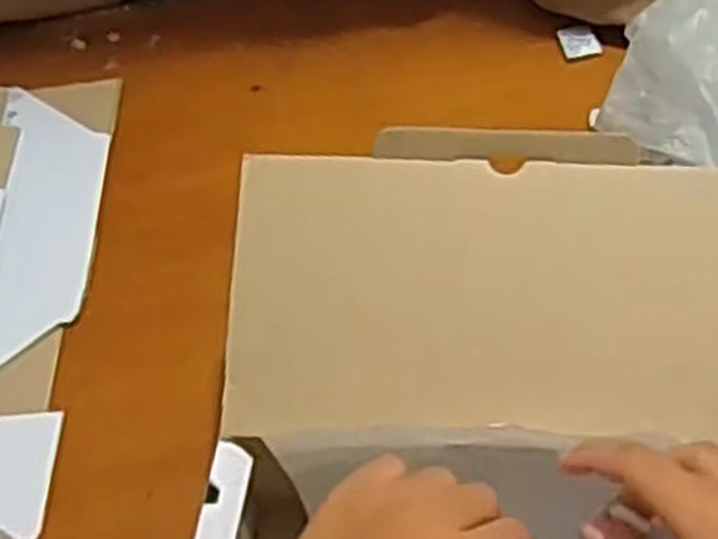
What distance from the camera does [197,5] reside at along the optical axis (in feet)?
2.856

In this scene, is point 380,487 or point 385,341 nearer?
point 380,487

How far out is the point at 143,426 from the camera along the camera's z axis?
2.153ft

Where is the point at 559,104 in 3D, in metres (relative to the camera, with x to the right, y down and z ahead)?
(0.148, -0.122, 0.736)

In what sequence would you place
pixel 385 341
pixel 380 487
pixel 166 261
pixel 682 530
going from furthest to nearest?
pixel 166 261
pixel 385 341
pixel 380 487
pixel 682 530

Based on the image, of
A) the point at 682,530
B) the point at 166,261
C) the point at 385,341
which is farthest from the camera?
the point at 166,261

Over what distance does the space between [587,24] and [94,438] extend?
0.465m

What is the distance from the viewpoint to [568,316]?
52.4 centimetres

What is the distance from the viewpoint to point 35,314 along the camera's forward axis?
2.321 ft

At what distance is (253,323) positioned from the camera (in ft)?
1.781

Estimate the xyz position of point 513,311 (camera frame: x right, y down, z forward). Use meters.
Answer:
(0.081, 0.022, 0.530)

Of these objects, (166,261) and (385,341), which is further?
(166,261)

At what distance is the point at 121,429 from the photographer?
658 mm

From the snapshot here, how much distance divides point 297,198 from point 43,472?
0.244m

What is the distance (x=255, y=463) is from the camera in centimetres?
52.4

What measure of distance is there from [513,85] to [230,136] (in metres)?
0.216

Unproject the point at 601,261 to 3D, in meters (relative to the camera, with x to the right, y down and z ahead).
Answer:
(0.126, -0.004, 0.519)

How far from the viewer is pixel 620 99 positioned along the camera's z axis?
0.652m

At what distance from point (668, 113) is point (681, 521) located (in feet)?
1.085

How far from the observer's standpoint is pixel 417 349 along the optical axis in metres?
0.538

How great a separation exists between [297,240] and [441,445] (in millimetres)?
129

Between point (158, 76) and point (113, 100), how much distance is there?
38 millimetres
